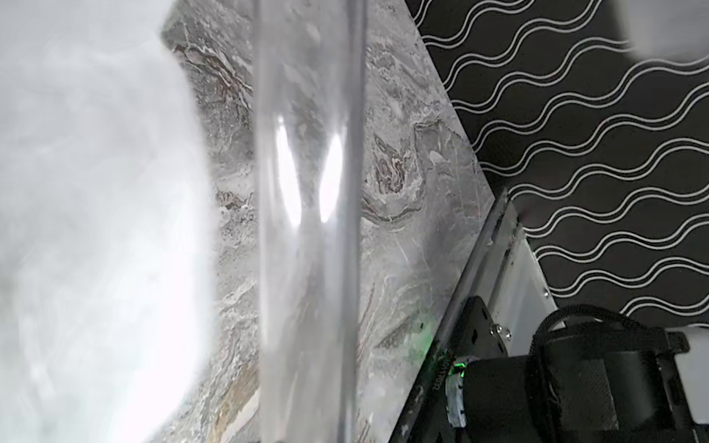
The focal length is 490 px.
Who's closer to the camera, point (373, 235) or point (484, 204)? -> point (373, 235)
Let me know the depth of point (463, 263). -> 48.7 cm
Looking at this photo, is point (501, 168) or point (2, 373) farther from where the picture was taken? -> point (501, 168)
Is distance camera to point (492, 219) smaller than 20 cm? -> no
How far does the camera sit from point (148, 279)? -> 21.6 cm
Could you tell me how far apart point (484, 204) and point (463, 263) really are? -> 10.6 cm
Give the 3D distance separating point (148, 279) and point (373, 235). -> 19.1 cm
